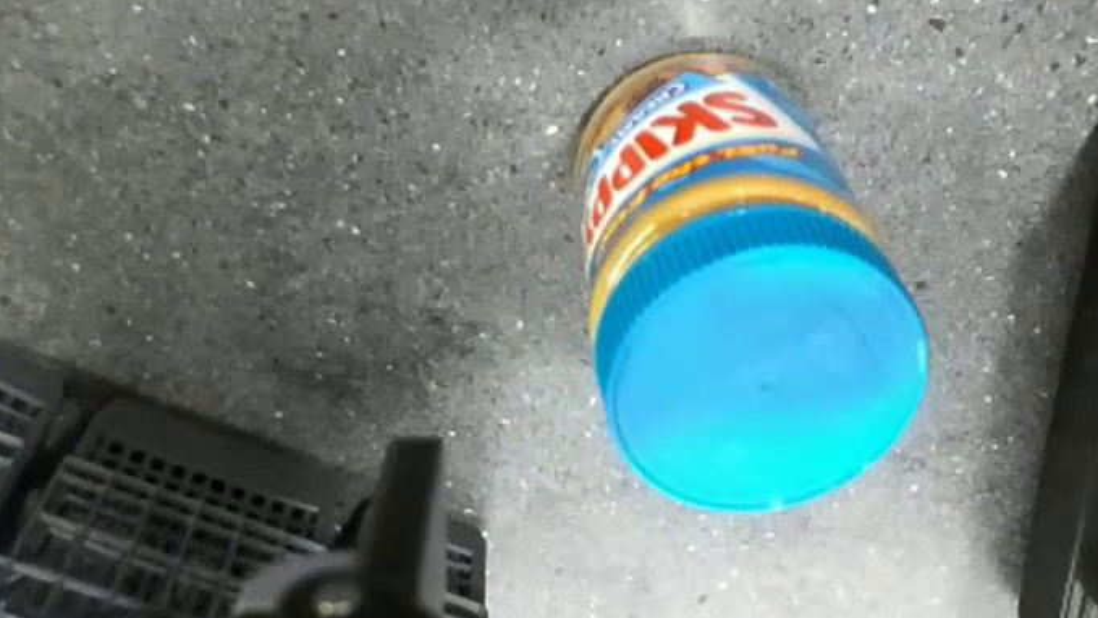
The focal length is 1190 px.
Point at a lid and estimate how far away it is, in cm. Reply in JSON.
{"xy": [770, 372], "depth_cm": 25.4}
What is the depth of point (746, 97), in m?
0.312
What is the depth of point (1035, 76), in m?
0.359
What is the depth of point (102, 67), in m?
0.353
